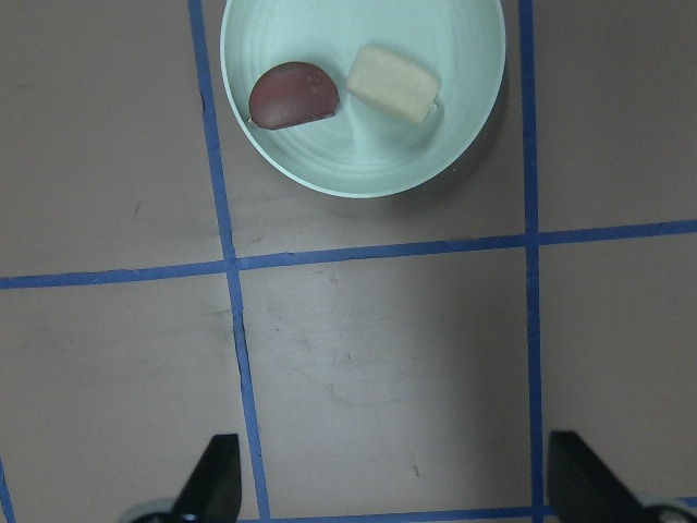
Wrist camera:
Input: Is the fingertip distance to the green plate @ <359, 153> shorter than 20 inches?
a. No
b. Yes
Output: b. Yes
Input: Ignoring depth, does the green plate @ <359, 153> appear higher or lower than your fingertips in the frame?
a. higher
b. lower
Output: a. higher
